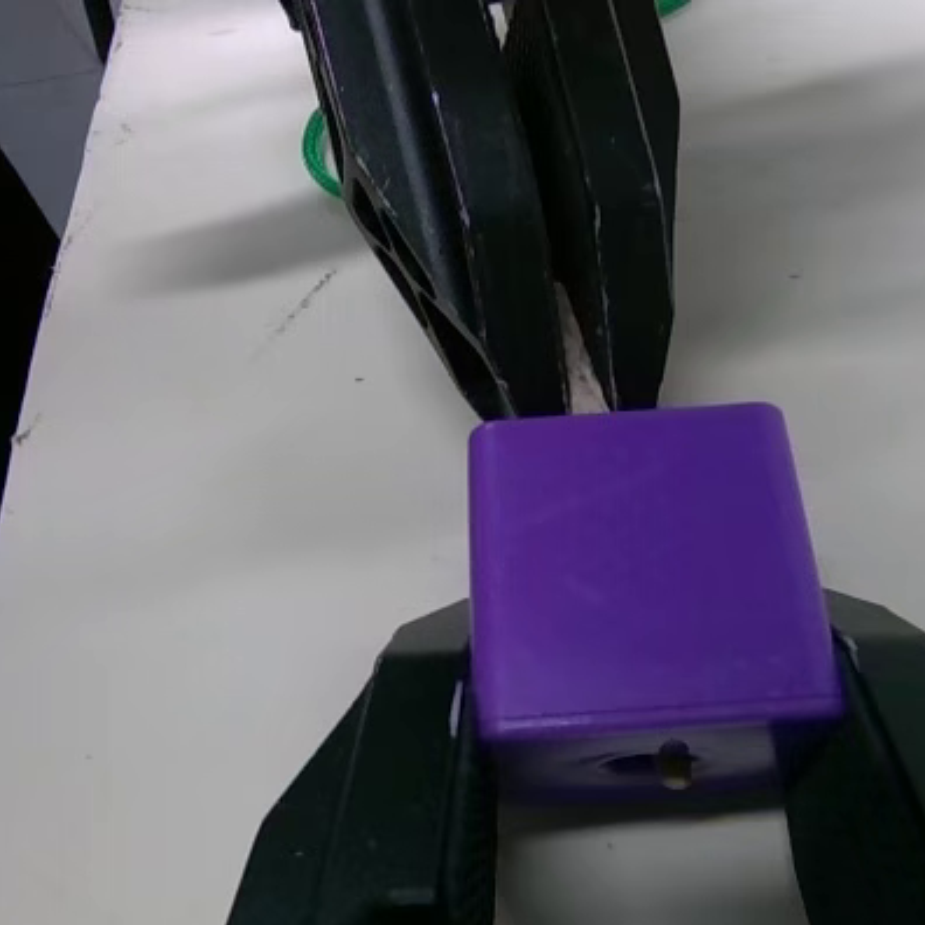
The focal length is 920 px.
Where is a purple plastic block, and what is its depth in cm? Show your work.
Location: (648, 608)
Edge pixels: (472, 614), (819, 590)
Span in the image = √((819 − 472)² + (614 − 590)²) = 348 px
Actual span ≈ 2.8 cm
Distance from the camera = focal length × actual span ÷ span in the image = 920 × 2.8 ÷ 348 = 7.4 cm
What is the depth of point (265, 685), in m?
0.107
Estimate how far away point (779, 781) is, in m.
0.086
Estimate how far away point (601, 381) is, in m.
0.098
